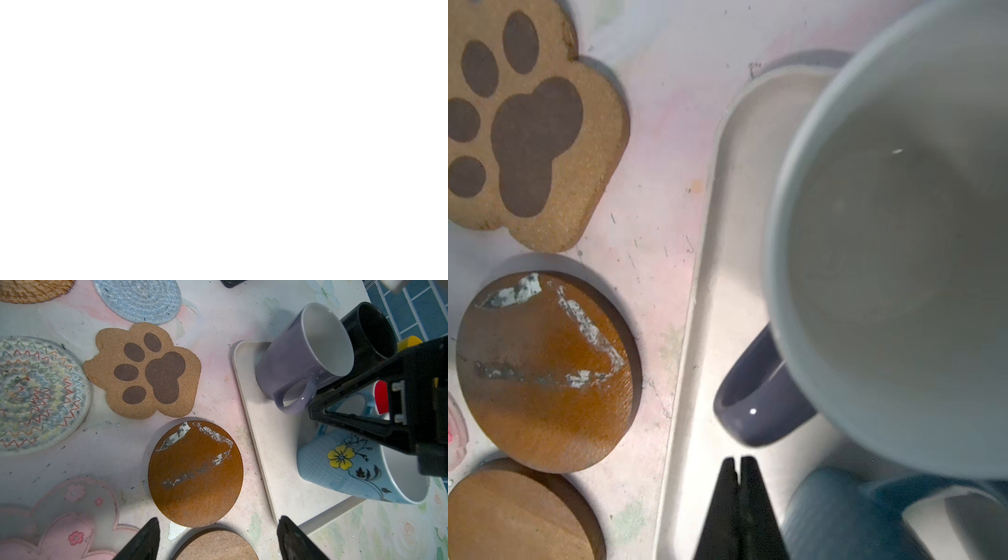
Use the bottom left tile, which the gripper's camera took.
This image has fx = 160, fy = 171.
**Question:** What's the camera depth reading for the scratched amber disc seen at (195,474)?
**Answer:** approximately 176 mm

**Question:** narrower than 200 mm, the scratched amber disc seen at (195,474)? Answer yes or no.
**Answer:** yes

